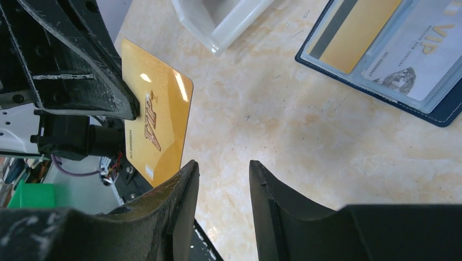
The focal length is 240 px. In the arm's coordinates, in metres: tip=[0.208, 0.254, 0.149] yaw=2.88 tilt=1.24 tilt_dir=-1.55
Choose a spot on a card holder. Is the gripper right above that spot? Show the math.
Card holder: pixel (382, 44)
Where the gripper would land: (224, 164)
Gap right in the image ~ 0.092 m
Gap up in the image ~ 0.117 m
Image right, in the arm's axes = (cos(yaw), sin(yaw)) = (cos(2.88), sin(2.88)) = (-0.966, 0.259)
Image up, in the arm's axes = (-sin(yaw), cos(yaw)) = (-0.259, -0.966)
Move = gap right * image right + gap up * image up = 0.092 * (-0.966, 0.259) + 0.117 * (-0.259, -0.966) = (-0.119, -0.089) m
New position = tip + move = (0.208, 0.254) + (-0.119, -0.089) = (0.089, 0.165) m
Length of the move = sqrt((-0.119)**2 + (-0.089)**2) = 0.149 m
Lined up (within 0.02 m)? 0.149 >= 0.02, so no
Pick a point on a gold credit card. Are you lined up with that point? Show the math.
Gold credit card: pixel (358, 17)
Where the gripper would land: (224, 164)
Gap right in the image ~ 0.076 m
Gap up in the image ~ 0.153 m
Image right, in the arm's axes = (cos(yaw), sin(yaw)) = (cos(2.88), sin(2.88)) = (-0.966, 0.259)
Image up, in the arm's axes = (-sin(yaw), cos(yaw)) = (-0.259, -0.966)
Move = gap right * image right + gap up * image up = 0.076 * (-0.966, 0.259) + 0.153 * (-0.259, -0.966) = (-0.113, -0.128) m
New position = tip + move = (0.208, 0.254) + (-0.113, -0.128) = (0.095, 0.126) m
Length of the move = sqrt((-0.113)**2 + (-0.128)**2) = 0.171 m
Lined up (within 0.02 m)? 0.171 >= 0.02, so no
